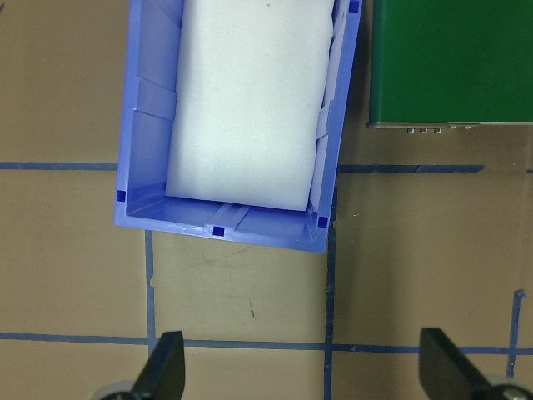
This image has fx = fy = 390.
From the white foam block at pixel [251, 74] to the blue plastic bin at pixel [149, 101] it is 124 mm.
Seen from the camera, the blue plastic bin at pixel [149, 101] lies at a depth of 380 mm.
